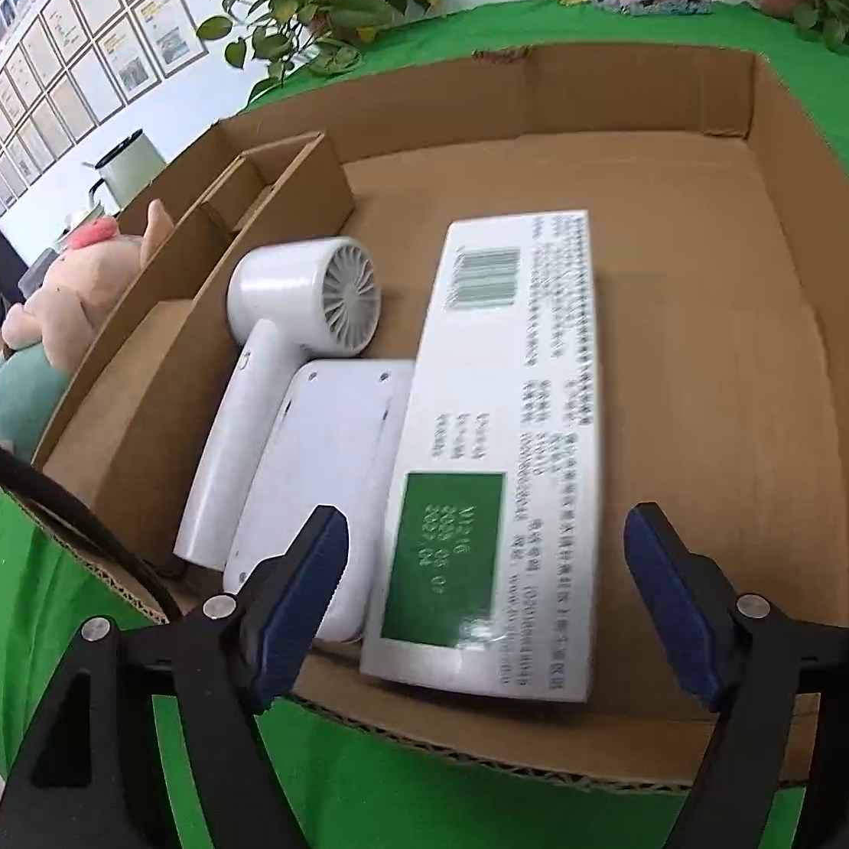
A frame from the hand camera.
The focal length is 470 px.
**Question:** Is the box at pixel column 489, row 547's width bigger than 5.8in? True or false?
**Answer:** False

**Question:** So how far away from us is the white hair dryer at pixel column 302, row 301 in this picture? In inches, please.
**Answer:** Approx. 7.2in

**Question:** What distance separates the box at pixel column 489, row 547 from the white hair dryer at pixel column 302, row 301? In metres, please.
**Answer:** Approx. 0.125m

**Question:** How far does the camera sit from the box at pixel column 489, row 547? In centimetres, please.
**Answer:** Approx. 12.1cm

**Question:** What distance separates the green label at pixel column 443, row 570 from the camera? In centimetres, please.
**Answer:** Approx. 12.0cm

